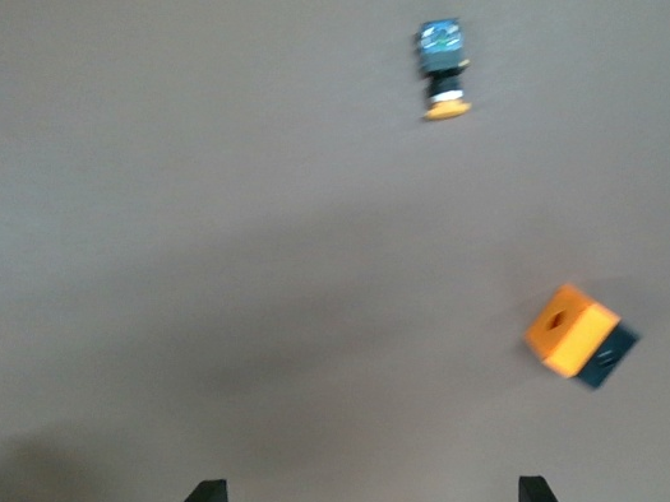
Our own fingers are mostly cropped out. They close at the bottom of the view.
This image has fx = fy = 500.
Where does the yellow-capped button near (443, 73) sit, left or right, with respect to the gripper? Right
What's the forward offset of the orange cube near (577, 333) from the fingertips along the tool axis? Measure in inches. 12.2 in
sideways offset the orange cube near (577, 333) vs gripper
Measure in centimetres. 17.8 cm right
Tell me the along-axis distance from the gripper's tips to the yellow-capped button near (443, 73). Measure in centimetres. 30.3 cm
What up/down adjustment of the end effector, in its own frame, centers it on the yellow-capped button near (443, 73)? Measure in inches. 9.3 in up
